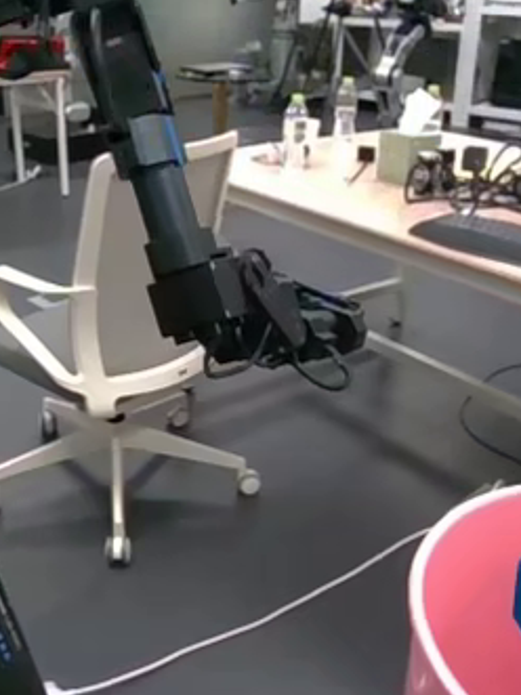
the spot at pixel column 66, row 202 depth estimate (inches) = 188.4
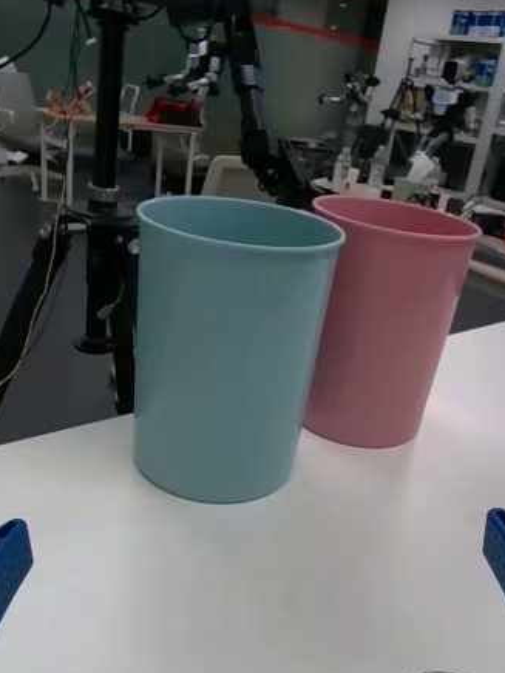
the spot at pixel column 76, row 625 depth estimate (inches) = 14.7
